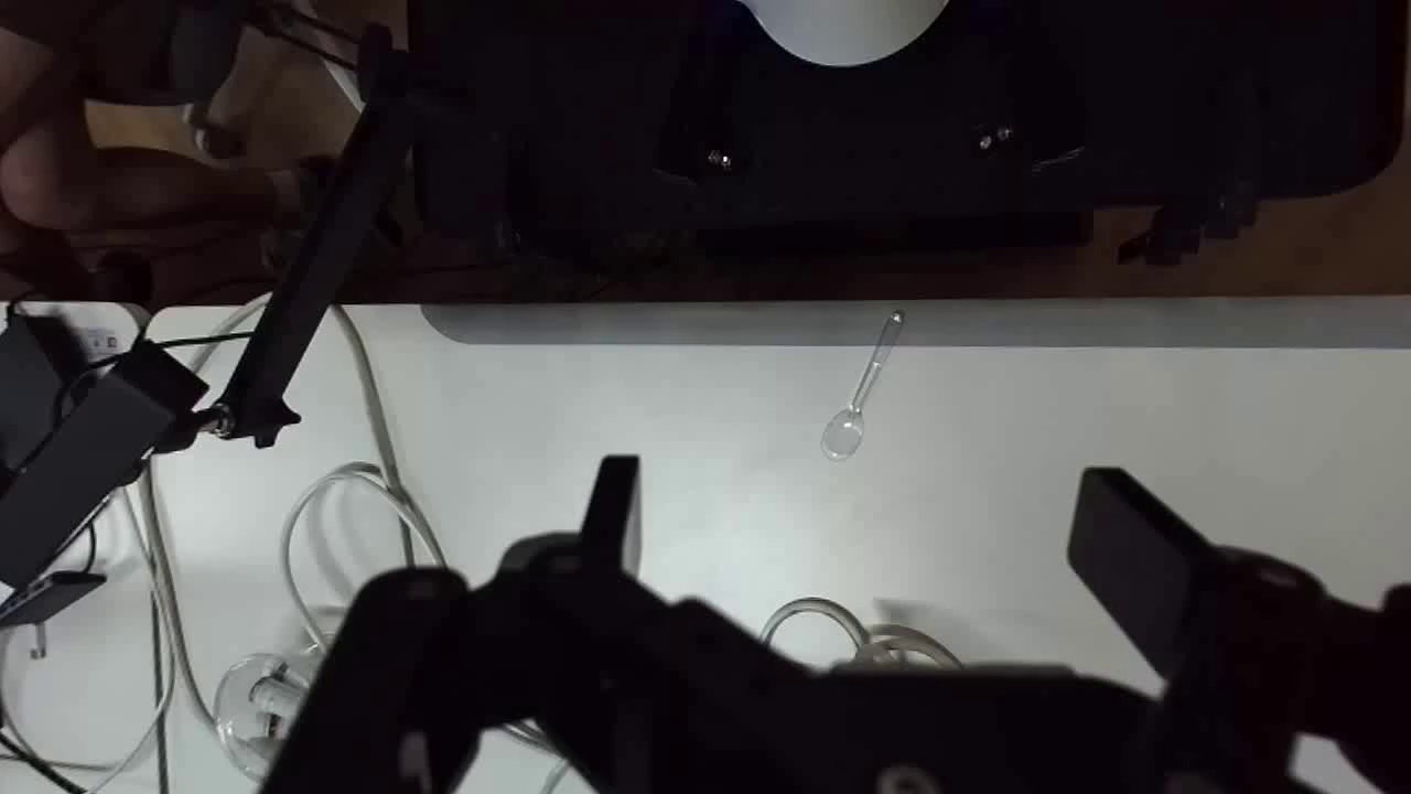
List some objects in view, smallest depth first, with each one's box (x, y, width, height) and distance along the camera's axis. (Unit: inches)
white cable: [760, 598, 203, 70]; 24.0 in
clear plastic spoon: [821, 311, 84, 151]; 24.4 in
clear glass bulb: [215, 654, 101, 128]; 28.3 in
white cable: [331, 304, 97, 263]; 28.5 in
white cable: [280, 463, 166, 191]; 28.8 in
white cable: [138, 293, 132, 441]; 31.6 in

